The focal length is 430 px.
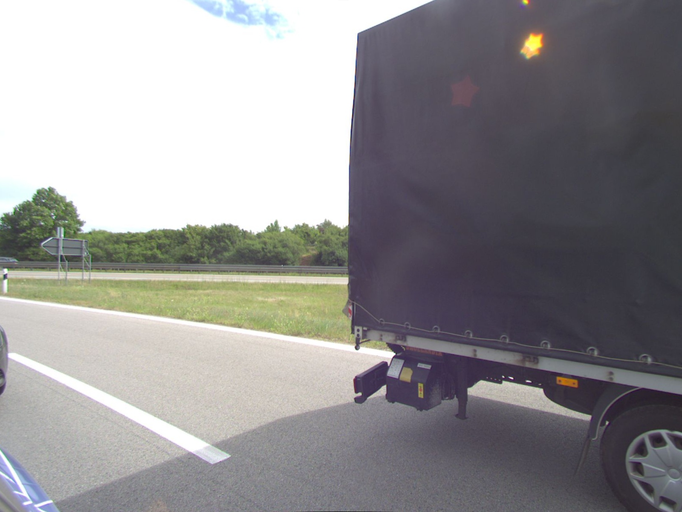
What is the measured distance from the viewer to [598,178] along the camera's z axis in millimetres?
2248

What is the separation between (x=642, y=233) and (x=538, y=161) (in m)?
0.66

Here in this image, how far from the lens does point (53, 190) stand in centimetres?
6763

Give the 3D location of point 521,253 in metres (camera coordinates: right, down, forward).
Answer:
(1.06, -0.01, 2.49)

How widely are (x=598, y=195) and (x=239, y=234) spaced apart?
6718 cm

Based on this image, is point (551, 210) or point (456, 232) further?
point (456, 232)

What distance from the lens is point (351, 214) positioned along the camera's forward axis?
11.1 ft

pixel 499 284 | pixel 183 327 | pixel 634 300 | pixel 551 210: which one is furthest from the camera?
pixel 183 327

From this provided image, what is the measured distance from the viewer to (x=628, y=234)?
2.14 metres

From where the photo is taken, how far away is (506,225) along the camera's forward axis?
256cm

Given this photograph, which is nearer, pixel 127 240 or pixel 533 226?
pixel 533 226

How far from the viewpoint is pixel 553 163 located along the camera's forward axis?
94.5 inches

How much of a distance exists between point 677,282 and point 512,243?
0.80m

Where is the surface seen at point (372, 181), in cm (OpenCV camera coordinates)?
(25, -56, 330)

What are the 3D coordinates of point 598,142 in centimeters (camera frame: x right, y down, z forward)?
(138, -59, 226)

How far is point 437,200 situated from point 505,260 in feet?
1.94

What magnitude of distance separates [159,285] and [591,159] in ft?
94.5

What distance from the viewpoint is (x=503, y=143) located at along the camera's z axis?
2613 mm

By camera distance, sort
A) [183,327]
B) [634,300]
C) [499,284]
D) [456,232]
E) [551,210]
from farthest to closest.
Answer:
[183,327], [456,232], [499,284], [551,210], [634,300]

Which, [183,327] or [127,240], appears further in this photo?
[127,240]

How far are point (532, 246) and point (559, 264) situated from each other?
18 cm

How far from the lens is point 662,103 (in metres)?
2.06

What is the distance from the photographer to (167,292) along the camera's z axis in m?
25.2
